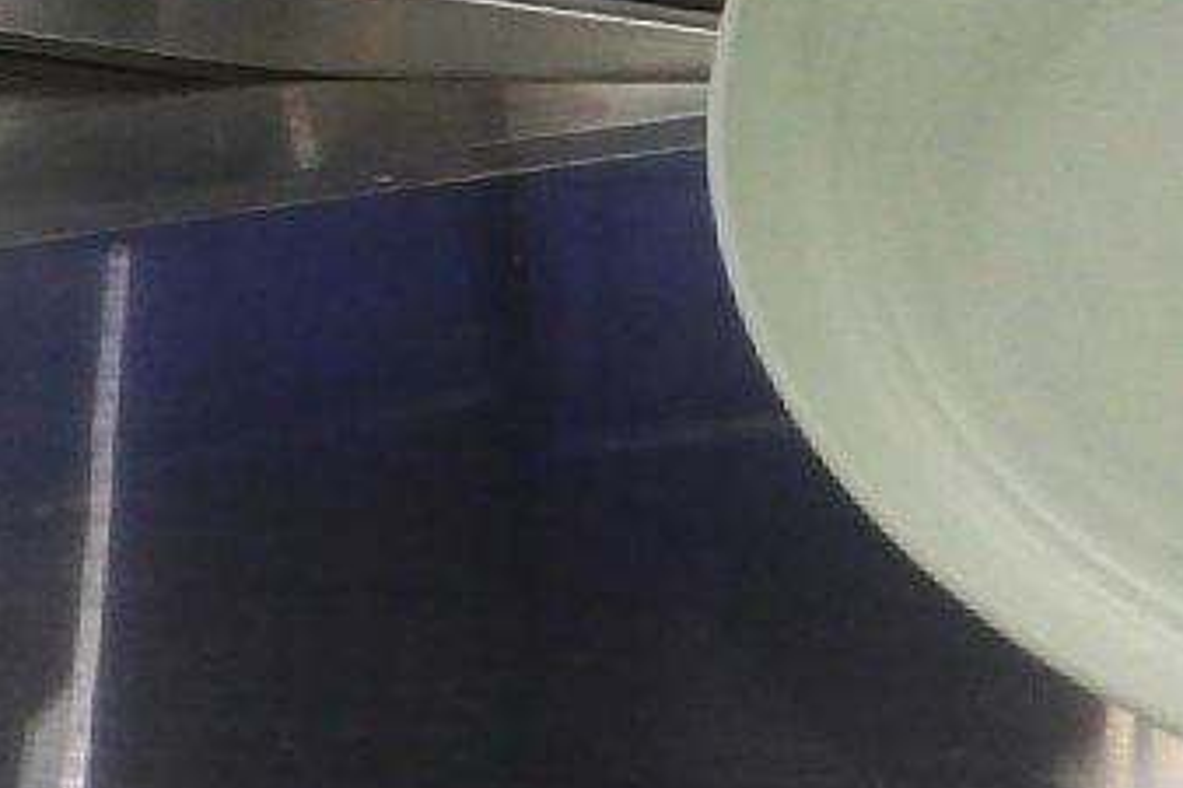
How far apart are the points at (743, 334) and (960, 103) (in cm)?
7.1
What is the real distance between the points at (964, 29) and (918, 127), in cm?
2.2
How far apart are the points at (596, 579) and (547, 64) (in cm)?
34.4
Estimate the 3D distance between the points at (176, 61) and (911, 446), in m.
0.461
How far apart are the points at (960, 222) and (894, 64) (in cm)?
3.4
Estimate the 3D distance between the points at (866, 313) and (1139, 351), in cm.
4.1
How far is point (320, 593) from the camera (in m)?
0.350
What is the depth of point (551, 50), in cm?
66.2
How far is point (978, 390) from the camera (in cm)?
26.6
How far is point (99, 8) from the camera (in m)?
0.660
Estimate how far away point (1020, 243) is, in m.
0.277
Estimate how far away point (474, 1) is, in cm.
69.8
